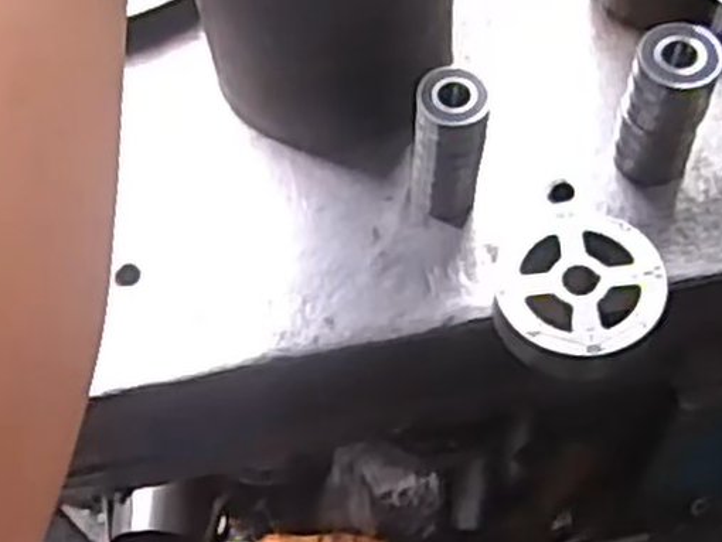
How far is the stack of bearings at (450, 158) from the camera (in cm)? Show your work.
Opposite edges: (456, 66), (443, 224)
True size ≈ 7.7 cm
Size in the image = sqrt((456 - 443)^2 + (224 - 66)^2) = 159 px
Focal length ≈ 1060 px
Depth = focal length * true size / size in the image = 1060 * 7.7 / 159 = 51.3 cm
